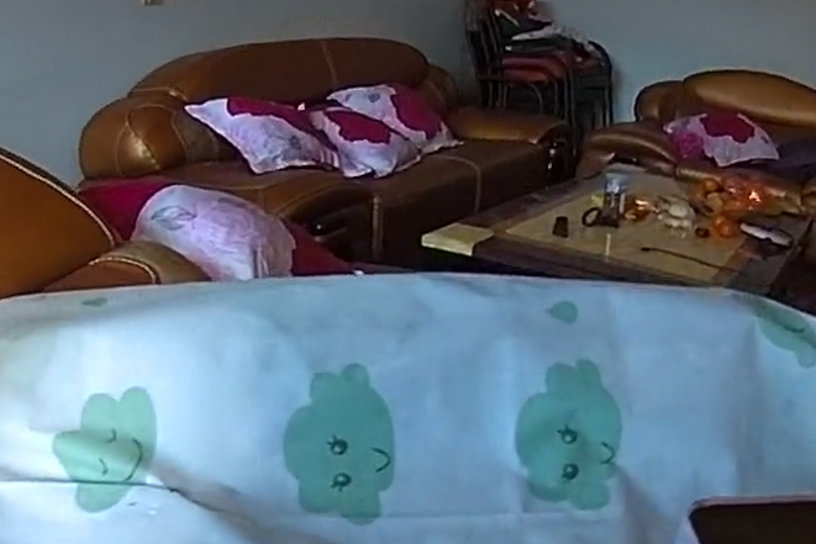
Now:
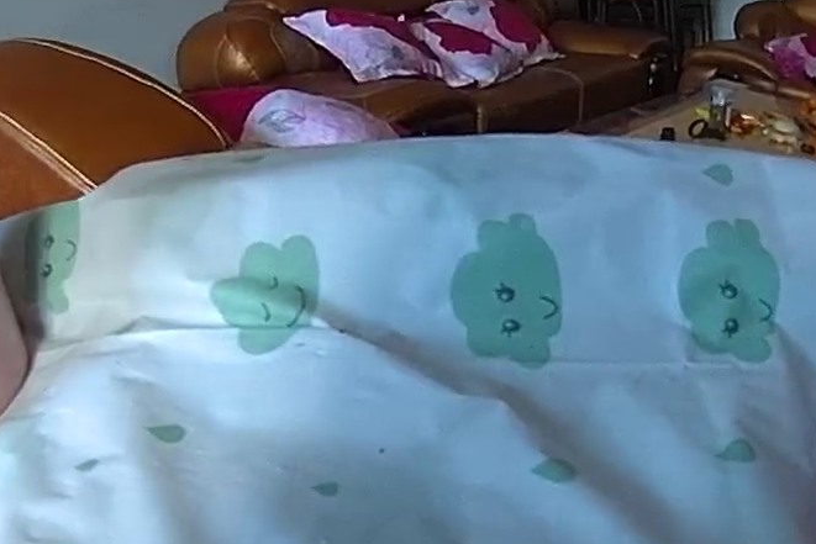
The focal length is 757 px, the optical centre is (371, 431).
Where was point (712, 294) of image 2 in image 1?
[551, 439]
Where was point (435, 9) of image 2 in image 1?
[336, 97]
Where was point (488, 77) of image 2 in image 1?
[385, 166]
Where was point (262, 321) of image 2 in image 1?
[99, 476]
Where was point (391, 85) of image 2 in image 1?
[288, 176]
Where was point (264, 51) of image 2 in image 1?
[165, 139]
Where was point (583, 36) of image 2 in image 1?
[482, 122]
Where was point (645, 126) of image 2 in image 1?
[540, 214]
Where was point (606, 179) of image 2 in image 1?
[444, 324]
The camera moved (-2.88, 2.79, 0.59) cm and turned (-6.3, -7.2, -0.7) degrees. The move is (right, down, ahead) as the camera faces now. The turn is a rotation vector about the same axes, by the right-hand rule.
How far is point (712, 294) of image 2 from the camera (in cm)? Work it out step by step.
Match in image 1: (551, 439)
Lens distortion: too large to triangulate
Depth by eye ~ 28.0 cm
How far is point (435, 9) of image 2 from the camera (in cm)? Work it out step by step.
Match in image 1: (336, 97)
Lens distortion: too large to triangulate
Depth by eye ~ 263.4 cm
